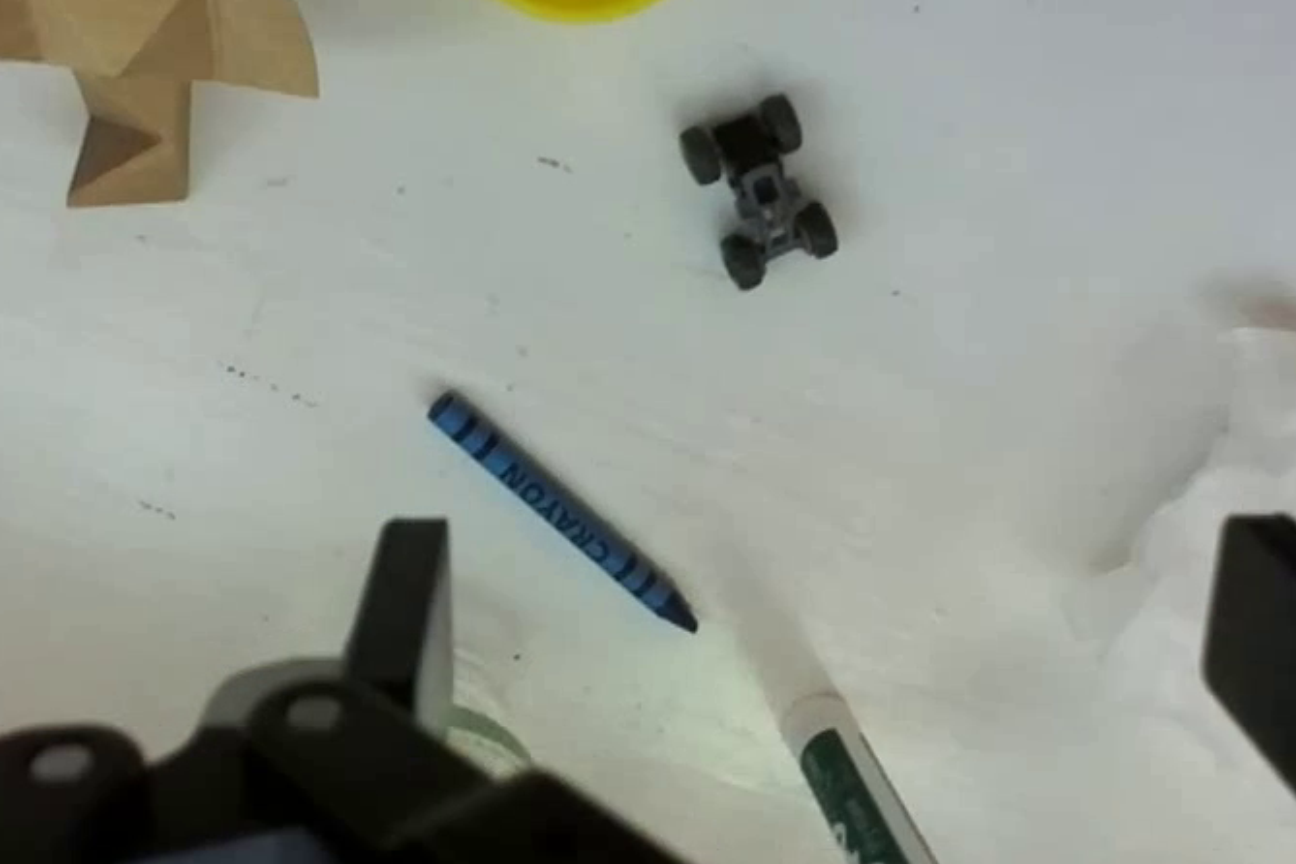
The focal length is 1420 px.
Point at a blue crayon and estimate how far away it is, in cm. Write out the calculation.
Position in the image: (562, 508)
Edges: (436, 399), (698, 626)
Apparent span = sqrt((698 - 436)^2 + (626 - 399)^2) = 347 px
Real span ≈ 8.4 cm
Depth = focal length * real span / apparent span = 1420 * 8.4 / 347 = 34.4 cm
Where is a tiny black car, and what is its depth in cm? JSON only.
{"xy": [760, 190], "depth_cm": 31.0}
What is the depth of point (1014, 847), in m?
0.375
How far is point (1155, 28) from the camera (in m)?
0.318
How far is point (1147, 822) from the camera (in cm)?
37.7
